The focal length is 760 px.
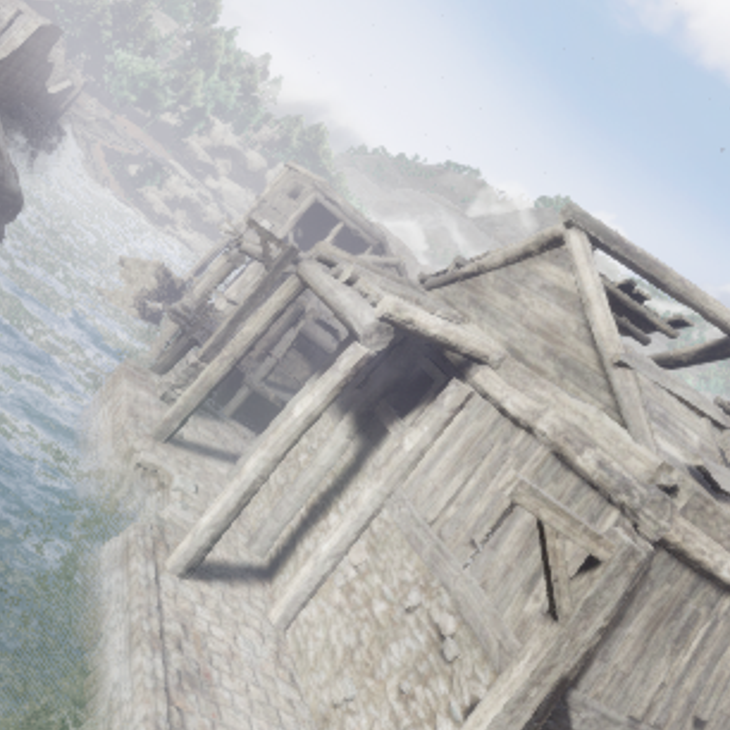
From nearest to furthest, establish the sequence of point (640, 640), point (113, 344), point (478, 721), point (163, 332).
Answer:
point (478, 721)
point (640, 640)
point (113, 344)
point (163, 332)

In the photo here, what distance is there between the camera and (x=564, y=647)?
6.72 meters

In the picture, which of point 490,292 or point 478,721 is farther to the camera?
point 490,292

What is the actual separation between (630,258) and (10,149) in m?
45.8

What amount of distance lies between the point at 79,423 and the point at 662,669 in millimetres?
14259

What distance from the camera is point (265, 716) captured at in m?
11.3

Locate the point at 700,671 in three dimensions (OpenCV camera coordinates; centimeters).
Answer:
(462, 413, 1051)

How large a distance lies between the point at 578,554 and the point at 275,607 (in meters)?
5.96

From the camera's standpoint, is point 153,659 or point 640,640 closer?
point 640,640

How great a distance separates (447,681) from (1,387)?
12.6m

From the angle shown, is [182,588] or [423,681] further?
[182,588]

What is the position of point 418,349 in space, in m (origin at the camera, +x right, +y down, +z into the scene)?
(1.13, -0.37, 15.05)

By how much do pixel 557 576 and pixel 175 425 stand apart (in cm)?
1185

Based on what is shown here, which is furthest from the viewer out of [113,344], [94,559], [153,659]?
[113,344]

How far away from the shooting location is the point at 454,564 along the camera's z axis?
1135cm

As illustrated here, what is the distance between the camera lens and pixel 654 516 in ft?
30.4

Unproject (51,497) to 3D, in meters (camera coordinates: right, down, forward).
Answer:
(-5.57, 2.27, 15.46)

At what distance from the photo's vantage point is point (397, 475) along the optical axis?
43.9 feet

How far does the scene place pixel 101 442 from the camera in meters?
17.3

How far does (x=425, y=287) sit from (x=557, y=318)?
476cm

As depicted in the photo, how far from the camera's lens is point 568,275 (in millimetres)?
12625

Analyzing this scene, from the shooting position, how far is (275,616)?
539 inches

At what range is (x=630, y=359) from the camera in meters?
10.8
